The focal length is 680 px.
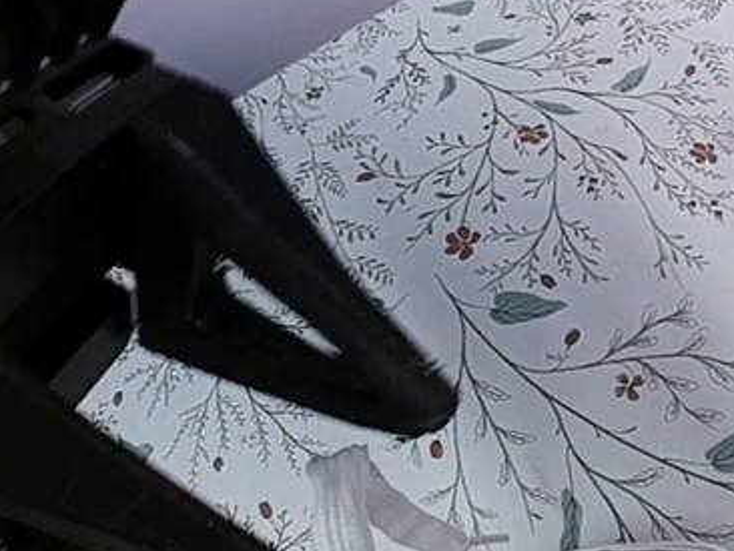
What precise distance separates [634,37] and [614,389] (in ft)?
0.740

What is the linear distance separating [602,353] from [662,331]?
2.6cm

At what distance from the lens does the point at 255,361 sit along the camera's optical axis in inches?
5.85

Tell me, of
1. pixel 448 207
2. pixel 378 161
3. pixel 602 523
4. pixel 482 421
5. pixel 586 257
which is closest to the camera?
pixel 602 523

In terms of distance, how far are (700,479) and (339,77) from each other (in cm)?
33.8

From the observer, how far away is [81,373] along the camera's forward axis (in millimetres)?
139

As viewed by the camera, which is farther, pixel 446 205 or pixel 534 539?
pixel 446 205

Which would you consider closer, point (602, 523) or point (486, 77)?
point (602, 523)

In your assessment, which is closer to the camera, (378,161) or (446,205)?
(446,205)

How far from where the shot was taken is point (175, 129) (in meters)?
0.121

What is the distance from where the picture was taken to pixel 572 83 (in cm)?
36.0

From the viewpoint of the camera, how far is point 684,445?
0.227 m

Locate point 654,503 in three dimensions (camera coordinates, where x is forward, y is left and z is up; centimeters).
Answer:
(21.9, -10.2, -8.1)

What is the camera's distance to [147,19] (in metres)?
0.491

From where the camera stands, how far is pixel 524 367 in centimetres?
27.2

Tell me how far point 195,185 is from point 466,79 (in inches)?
12.03

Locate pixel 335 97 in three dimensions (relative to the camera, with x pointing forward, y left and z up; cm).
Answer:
(43.3, 2.0, 11.6)

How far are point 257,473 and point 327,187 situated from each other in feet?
0.552

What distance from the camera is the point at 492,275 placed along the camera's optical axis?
305mm

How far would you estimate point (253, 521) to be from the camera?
0.277 meters

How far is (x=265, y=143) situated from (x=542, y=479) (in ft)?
0.932

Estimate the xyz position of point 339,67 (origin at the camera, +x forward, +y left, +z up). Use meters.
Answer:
(0.455, 0.019, 0.143)

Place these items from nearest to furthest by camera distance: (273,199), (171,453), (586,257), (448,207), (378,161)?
(273,199), (586,257), (171,453), (448,207), (378,161)
